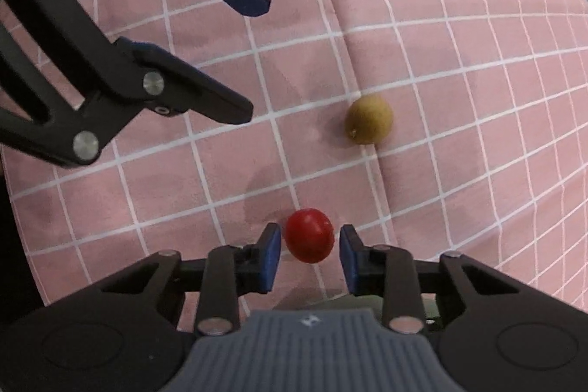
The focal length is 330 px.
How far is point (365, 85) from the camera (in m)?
0.191
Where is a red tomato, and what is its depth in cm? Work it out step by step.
Position in the image: (309, 235)
Edge pixels: (294, 212), (325, 259)
Size in pixels = sqrt((325 - 294)^2 + (259 - 212)^2) = 56 px
Real size ≈ 2.9 cm
Distance = focal length * real size / size in pixels = 330 * 2.9 / 56 = 17.1 cm
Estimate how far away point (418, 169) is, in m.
0.198
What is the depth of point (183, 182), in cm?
17.1
